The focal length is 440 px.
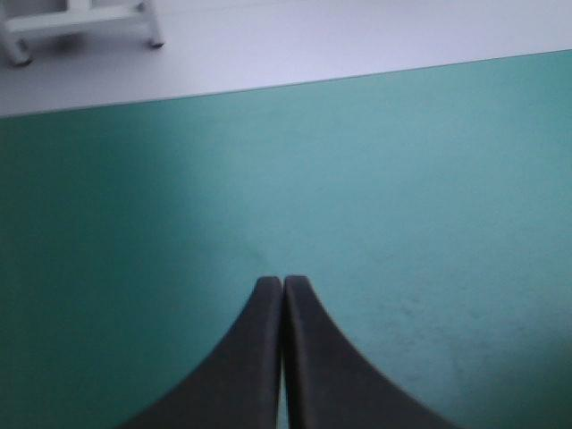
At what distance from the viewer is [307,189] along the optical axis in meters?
0.466

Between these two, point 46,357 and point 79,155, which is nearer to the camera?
point 46,357

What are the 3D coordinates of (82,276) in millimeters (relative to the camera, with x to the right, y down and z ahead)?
(-180, 76, 401)

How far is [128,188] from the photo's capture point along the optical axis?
1.520 ft

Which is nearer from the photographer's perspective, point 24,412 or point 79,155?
point 24,412

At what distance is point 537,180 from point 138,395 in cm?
44.1

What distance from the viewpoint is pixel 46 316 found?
378 millimetres

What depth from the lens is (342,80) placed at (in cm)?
57.9

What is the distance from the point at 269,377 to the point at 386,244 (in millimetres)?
368

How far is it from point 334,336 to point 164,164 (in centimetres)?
42.7

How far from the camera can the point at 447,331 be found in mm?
374

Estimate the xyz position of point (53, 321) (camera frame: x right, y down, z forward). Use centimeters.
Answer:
(-19.3, 10.9, 37.6)

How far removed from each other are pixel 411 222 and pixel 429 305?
3.41 inches

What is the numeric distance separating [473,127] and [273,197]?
25.9 centimetres

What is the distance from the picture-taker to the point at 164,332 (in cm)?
37.0

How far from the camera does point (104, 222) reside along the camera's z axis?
43.6cm

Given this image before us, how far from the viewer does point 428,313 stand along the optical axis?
0.383 m

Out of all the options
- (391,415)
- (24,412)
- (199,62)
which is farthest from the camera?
(199,62)

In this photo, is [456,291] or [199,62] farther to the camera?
[199,62]

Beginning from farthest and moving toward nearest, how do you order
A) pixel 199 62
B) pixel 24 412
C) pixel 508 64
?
1. pixel 199 62
2. pixel 508 64
3. pixel 24 412

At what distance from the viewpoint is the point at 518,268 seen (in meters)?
0.411

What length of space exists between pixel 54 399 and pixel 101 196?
0.635ft

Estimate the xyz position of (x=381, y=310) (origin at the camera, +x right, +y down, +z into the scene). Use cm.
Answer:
(8.6, 10.2, 38.4)
